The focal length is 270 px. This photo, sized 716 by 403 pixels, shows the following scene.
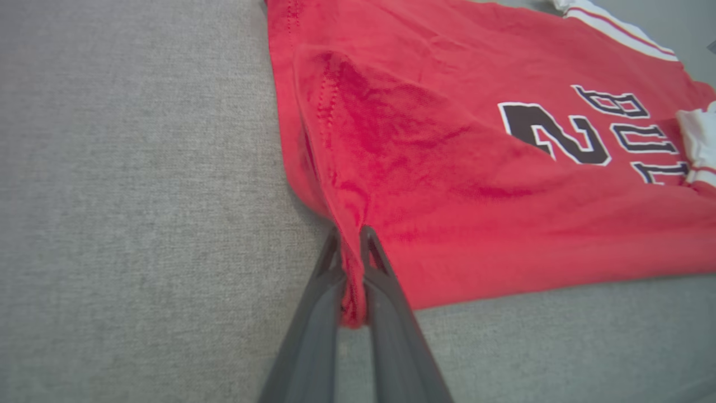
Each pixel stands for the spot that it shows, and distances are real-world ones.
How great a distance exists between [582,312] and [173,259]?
19.7 centimetres

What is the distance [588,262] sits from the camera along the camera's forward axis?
5.54 inches

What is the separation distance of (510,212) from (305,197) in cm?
10.3

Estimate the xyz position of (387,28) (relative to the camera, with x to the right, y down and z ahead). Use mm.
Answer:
(19, -117, 171)

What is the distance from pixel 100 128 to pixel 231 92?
0.061 m

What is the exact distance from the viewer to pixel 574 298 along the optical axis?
142mm

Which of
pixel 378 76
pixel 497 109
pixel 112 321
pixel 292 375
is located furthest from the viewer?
pixel 497 109

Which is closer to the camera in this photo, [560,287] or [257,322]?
[257,322]

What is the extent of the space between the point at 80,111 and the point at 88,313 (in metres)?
0.093

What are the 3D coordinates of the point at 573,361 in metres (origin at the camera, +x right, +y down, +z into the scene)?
(0.106, 0.073, 0.130)

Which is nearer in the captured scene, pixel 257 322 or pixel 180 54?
pixel 257 322

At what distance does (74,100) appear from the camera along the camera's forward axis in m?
0.123

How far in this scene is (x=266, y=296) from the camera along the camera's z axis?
110mm

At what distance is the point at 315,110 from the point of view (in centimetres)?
12.9

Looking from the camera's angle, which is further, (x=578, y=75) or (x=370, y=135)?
(x=578, y=75)

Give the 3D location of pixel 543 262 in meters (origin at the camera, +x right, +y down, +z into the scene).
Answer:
(0.093, 0.024, 0.135)

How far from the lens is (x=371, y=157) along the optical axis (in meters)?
0.133

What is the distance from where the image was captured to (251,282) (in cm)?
11.1

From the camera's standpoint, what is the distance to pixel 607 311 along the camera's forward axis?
0.143 m

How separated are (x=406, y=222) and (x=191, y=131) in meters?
0.110

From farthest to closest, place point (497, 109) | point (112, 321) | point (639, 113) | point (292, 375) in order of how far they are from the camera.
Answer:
point (639, 113) > point (497, 109) > point (112, 321) > point (292, 375)

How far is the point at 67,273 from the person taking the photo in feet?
0.321
